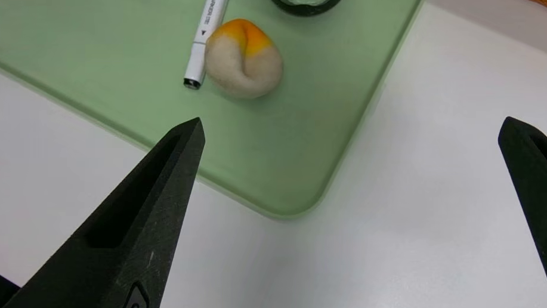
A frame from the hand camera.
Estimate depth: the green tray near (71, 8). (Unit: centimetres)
Close to 34.8 centimetres.
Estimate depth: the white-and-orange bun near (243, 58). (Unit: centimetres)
Close to 29.5 centimetres.
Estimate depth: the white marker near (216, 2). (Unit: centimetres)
Close to 33.3 centimetres.
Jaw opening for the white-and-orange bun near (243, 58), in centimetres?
Somewhere near 6.0 centimetres.
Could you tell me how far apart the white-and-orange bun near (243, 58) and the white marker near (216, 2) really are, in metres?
About 0.075 metres.
